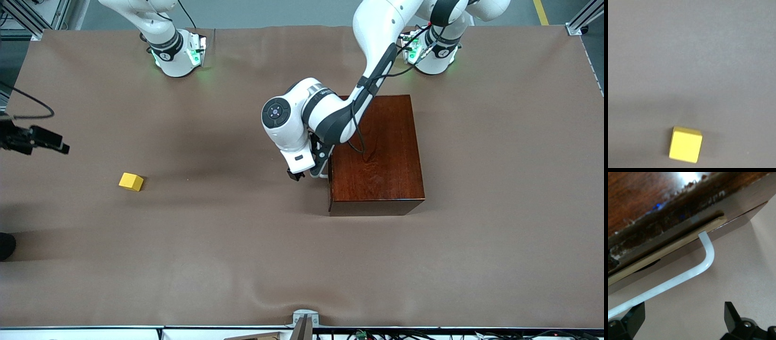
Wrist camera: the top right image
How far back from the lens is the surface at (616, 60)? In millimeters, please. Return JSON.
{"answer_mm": 546}

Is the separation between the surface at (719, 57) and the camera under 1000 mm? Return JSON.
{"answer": true}

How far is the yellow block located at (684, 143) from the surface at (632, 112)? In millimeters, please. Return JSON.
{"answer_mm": 119}

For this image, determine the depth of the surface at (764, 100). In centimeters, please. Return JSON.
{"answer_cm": 56.5}

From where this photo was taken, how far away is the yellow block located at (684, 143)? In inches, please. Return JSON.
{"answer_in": 20.2}

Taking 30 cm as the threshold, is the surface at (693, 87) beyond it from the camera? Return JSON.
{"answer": true}

